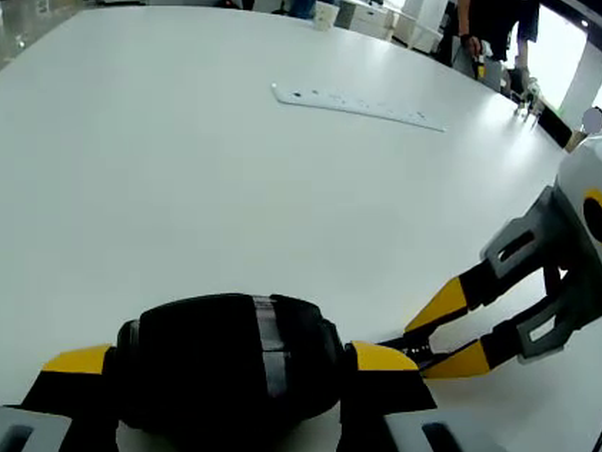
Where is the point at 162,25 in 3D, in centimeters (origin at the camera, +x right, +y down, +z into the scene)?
(-27.2, -42.4, 47.7)

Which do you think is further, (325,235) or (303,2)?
(303,2)

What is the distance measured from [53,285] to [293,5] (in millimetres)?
2373

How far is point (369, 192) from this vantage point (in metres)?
0.277

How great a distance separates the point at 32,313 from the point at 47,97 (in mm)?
280

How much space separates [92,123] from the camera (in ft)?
0.759

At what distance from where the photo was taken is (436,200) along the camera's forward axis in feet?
1.001

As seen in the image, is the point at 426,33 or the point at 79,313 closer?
the point at 79,313

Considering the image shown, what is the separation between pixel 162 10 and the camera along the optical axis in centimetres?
57.0

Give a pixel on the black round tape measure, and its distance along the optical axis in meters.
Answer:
(230, 369), 0.074 meters

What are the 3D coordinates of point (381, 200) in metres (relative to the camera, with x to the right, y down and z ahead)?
(0.076, -0.022, 0.274)

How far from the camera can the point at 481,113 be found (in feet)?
2.142

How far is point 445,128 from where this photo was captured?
0.464 meters

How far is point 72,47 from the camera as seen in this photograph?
0.338m

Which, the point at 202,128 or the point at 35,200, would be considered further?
the point at 202,128

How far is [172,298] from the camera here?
16.0cm

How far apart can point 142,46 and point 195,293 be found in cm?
44.3

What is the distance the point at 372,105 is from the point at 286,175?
244 millimetres
